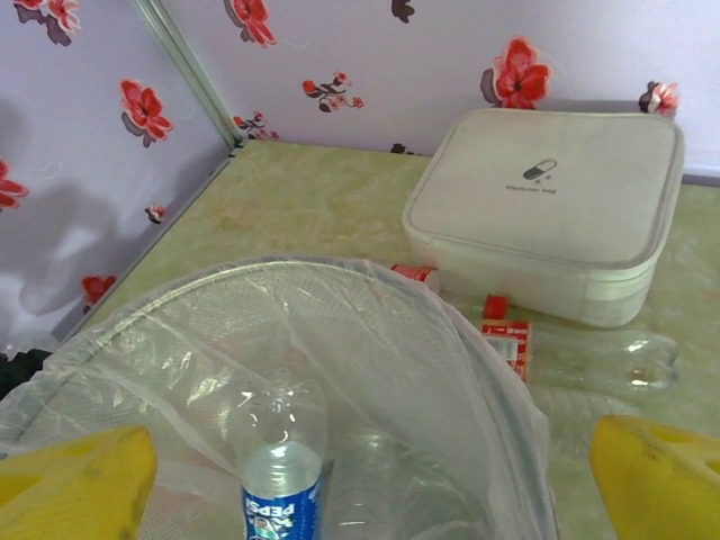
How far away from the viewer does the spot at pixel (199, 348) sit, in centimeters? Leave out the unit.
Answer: 25.9
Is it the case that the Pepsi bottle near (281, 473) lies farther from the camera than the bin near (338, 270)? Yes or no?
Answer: Yes.
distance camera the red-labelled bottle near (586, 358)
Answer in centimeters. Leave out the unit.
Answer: 43.1
